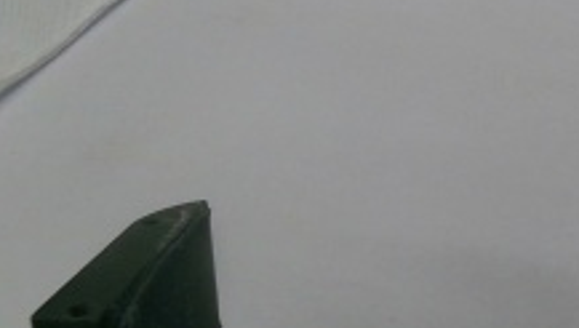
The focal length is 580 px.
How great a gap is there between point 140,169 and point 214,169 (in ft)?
0.106

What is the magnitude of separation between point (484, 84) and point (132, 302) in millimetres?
213

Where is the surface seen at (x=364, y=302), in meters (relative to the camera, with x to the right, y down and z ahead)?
(0.023, 0.043, 0.176)

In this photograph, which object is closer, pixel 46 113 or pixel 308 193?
pixel 308 193

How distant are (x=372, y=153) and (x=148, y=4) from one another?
0.213 meters

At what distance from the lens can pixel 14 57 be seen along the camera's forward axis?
0.355m

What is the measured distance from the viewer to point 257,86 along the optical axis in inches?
11.17

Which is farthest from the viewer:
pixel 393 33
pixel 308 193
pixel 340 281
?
pixel 393 33

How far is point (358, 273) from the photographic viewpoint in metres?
0.185

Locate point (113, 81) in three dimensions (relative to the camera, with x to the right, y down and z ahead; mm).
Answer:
(-86, -40, 314)

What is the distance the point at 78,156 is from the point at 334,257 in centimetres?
13.3

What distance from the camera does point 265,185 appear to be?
0.752 feet

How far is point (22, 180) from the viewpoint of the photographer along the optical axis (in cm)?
26.3

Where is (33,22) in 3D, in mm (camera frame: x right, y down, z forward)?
(-151, -84, 391)

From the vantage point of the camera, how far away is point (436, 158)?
0.721 feet

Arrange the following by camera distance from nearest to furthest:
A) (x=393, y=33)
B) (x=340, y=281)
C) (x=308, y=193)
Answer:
1. (x=340, y=281)
2. (x=308, y=193)
3. (x=393, y=33)

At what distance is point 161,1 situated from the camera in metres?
0.382

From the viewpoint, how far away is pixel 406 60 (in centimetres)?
27.7

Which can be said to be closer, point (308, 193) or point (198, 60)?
point (308, 193)

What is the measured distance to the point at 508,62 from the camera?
0.259 m

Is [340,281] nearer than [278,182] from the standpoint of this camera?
Yes

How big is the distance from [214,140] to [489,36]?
0.463ft
